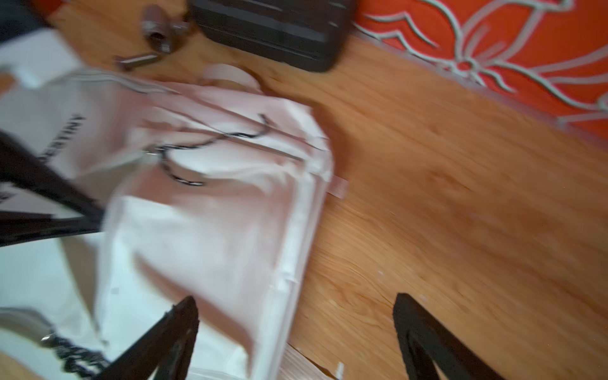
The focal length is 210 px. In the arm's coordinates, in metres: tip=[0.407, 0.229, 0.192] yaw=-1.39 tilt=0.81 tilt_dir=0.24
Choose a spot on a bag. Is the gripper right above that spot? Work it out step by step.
Bag: at (216, 242)
Going straight down, the gripper lands at: (302, 281)
Error right in the picture ~ -0.074 m
Error up in the picture ~ 0.034 m
Picture right, in the arm's axes = (cos(yaw), sin(yaw)) = (cos(-1.39), sin(-1.39)) = (0.180, -0.984)
Picture up, in the arm's axes = (-sin(yaw), cos(yaw)) = (0.984, 0.180)
Move = error right * picture right + error up * picture up = -0.074 * (0.180, -0.984) + 0.034 * (0.984, 0.180) = (0.020, 0.079) m
New position = tip + move = (0.407, 0.229) + (0.020, 0.079) = (0.427, 0.308) m
Distance to move = sqrt(0.020**2 + 0.079**2) = 0.081 m
Lined up (within 0.02 m)? 0.081 >= 0.02, so no
